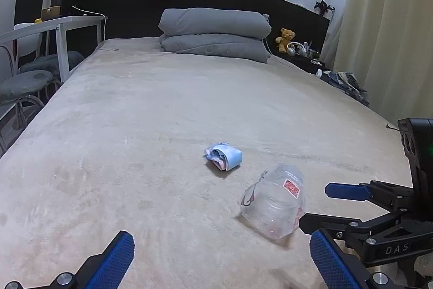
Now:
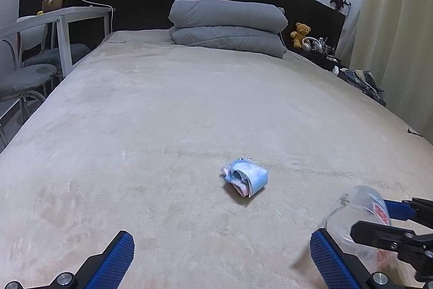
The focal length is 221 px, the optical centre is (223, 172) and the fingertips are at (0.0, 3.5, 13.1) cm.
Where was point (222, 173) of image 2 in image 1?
[205, 154]
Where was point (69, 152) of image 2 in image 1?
[78, 140]
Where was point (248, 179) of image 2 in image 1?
[224, 155]
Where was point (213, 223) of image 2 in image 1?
[197, 189]
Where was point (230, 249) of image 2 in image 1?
[210, 209]
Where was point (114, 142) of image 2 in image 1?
[115, 132]
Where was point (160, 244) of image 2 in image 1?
[155, 204]
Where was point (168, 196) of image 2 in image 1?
[162, 171]
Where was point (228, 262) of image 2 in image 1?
[210, 218]
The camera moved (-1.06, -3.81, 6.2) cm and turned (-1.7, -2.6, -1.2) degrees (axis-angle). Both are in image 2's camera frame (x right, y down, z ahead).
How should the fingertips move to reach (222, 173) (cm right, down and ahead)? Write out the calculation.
Match in image 1: (205, 154)
Lens distortion: small
Corrected for the turn = (205, 154) rotated by (1.7, 2.6, 1.2) degrees = (215, 147)
Shift in y = 147 - 173 = -26 px
Pixels from centre = 147 - 172 = -25 px
Depth = (focal length × move down - pixels from centre × move ahead) / shift = (221 × (-3.81) - (-25) × 6.2) / (-26) = (-842.01 - (-155)) / (-26) = -687.01 / (-26) = 26.4 cm
Right of the camera = (x - centre x) × depth / focal length = (222 - 223) × 26.4 / 221 = -0.1 cm
Down from the camera = (y - centre y) × depth / focal length = (173 - 172) × 26.4 / 221 = 0.1 cm
From the fingertips = (right, down, depth) - fingertips = (-0.1, 0.1, 26.4) - (0.0, 3.5, 13.1) = (-0.1, -3.4, 13.3) cm
Between the fingers? no
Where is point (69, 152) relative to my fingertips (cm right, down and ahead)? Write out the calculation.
Match in image 1: (78, 140)
Lens distortion: significant, but it mostly cancels in the depth
Corrected for the turn = (78, 140) rotated by (1.7, 2.6, 1.2) degrees = (92, 131)
Shift in x = 92 - 69 = 23 px
Pixels from centre = 92 - 223 = -131 px
Depth = (focal length × move right - pixels from centre × move ahead) / shift = (221 × (-1.06) - (-131) × 6.2) / 23 = (-234.26 - (-812.2)) / 23 = 577.94 / 23 = 25.1 cm
Right of the camera ≈ -21.4 cm
Down from the camera ≈ -2.8 cm
From the fingertips = (right, down, depth) - fingertips = (-21.4, -2.8, 25.1) - (0.0, 3.5, 13.1) = (-21.4, -6.3, 12.0) cm
Between the fingers? no
